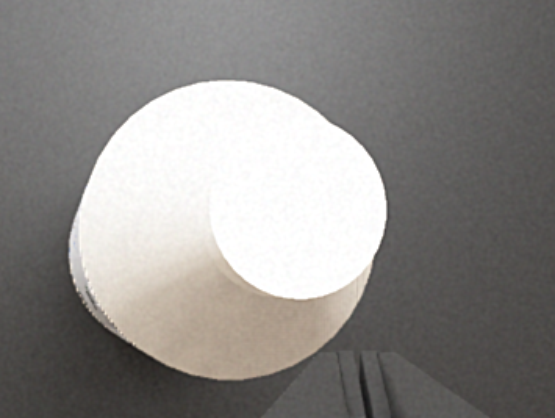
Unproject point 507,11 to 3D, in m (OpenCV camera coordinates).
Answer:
(0.092, -0.079, 0.372)

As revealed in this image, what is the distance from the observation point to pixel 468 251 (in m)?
0.359

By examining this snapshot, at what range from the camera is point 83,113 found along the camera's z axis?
1.078 feet

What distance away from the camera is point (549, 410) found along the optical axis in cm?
36.2

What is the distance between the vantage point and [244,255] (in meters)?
0.150

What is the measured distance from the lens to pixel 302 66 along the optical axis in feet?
1.147

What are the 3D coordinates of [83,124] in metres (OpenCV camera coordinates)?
(-0.068, -0.030, 0.328)

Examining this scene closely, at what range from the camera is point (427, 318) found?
1.159 ft

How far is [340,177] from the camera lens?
156 mm

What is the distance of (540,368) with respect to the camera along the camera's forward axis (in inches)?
14.27
